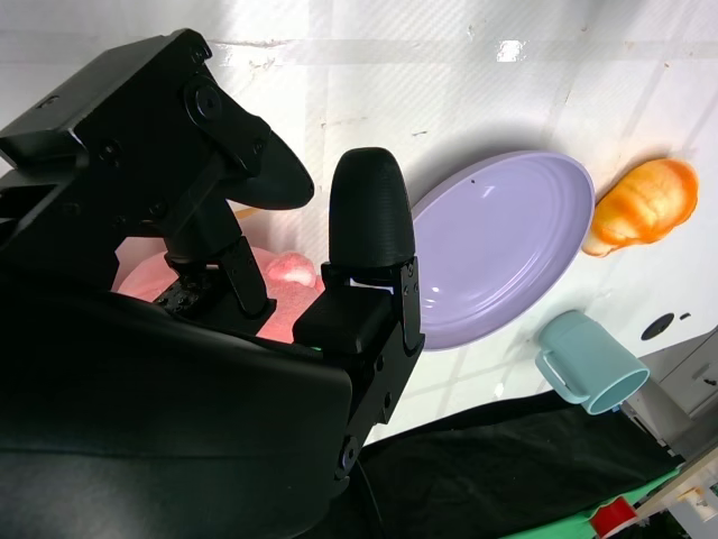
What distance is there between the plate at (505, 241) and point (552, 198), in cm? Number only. 5.2
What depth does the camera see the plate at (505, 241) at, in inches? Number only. 14.9
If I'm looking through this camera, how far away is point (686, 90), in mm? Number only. 345
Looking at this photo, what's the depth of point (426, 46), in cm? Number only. 24.6
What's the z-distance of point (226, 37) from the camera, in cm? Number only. 20.5
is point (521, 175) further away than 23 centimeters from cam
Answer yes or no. Yes.
